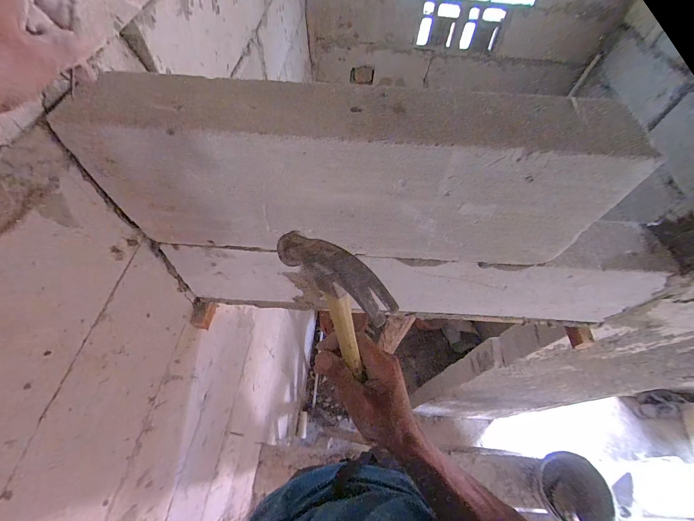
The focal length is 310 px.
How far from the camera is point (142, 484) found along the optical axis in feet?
1.735

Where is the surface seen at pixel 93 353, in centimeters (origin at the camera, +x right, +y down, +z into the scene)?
(-32.3, 11.9, 39.1)

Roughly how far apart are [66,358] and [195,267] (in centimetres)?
20.6

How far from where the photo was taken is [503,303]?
57.7 centimetres

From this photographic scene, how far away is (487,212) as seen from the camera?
360mm

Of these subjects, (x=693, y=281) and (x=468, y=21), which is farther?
(x=468, y=21)

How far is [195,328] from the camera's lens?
639mm

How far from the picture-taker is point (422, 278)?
1.680ft

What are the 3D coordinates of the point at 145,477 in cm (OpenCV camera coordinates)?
(-35.3, 38.0, 53.6)

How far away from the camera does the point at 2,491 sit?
11.87 inches

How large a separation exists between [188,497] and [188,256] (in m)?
0.583

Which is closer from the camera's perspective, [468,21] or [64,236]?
[64,236]

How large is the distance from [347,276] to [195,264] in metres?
0.380

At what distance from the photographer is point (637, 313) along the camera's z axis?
1.970 ft

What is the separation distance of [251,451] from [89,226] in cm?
117.7

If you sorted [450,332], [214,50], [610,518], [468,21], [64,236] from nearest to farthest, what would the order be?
[64,236]
[214,50]
[610,518]
[468,21]
[450,332]

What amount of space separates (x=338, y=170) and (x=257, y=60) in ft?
2.414

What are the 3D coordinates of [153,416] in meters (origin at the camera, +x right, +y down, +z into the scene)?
(-0.339, 0.274, 0.539)

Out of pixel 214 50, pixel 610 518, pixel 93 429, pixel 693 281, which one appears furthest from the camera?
pixel 610 518

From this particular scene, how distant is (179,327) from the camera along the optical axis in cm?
58.9

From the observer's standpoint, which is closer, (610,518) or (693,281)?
(693,281)

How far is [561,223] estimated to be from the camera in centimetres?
37.1

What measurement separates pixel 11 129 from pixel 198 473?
2.572 feet
